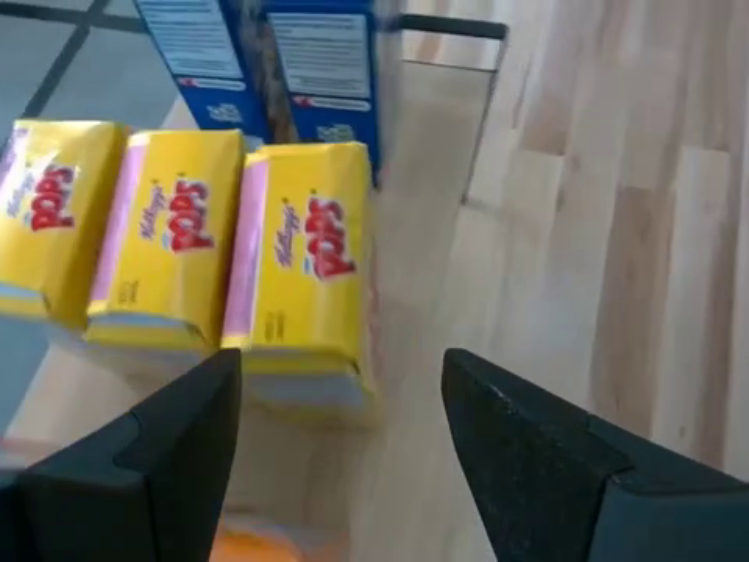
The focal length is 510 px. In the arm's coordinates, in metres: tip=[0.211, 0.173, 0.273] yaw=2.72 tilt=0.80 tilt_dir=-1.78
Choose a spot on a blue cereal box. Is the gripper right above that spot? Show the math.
Blue cereal box: at (211, 33)
Going straight down, the gripper lands at: (403, 473)
Gap right in the picture ≈ -0.059 m
Gap up in the picture ≈ 0.162 m
Picture right, in the arm's axes = (cos(yaw), sin(yaw)) = (cos(2.72), sin(2.72)) = (-0.912, 0.409)
Picture up, in the arm's axes = (-sin(yaw), cos(yaw)) = (-0.409, -0.912)
Move = gap right * picture right + gap up * picture up = -0.059 * (-0.912, 0.409) + 0.162 * (-0.409, -0.912) = (-0.012, -0.172) m
New position = tip + move = (0.211, 0.173) + (-0.012, -0.172) = (0.199, 0.001) m
Length of the move = sqrt((-0.012)^2 + (-0.172)^2) = 0.172 m
Lined up (within 0.02 m)? 0.172 >= 0.02, so no
